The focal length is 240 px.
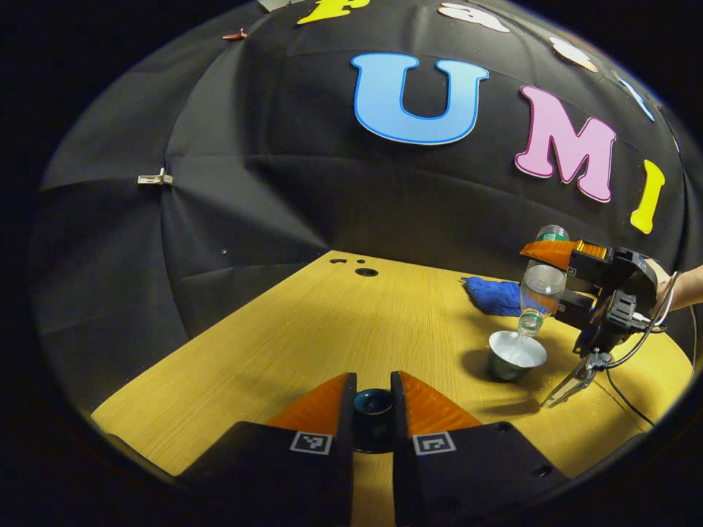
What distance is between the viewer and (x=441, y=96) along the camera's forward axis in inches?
15.69

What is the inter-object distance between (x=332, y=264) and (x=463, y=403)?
0.520 meters

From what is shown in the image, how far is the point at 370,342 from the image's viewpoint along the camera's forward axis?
30.2 centimetres

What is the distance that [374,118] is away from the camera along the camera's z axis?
1.521 ft

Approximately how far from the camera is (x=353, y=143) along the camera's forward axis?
0.523 meters

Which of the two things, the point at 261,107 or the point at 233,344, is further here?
the point at 261,107

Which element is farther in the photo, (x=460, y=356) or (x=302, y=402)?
(x=460, y=356)

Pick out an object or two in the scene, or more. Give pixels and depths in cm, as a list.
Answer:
- cup (516, 355): 22.2 cm
- blue cloth (494, 295): 43.6 cm
- light wooden table (310, 329): 32.0 cm

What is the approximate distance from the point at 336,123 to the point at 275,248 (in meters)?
0.443

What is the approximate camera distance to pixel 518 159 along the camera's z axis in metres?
0.419

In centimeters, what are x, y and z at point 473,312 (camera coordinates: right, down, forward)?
(24.0, 11.1, 41.7)

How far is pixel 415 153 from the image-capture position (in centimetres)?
50.0

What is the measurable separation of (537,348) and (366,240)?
21.50 inches

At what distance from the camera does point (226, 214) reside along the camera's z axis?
0.599m

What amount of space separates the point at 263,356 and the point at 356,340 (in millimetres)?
125

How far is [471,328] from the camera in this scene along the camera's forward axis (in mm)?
354

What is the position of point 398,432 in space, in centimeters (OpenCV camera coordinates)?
(1.6, 7.1, 6.5)

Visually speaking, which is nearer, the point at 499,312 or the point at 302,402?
the point at 302,402
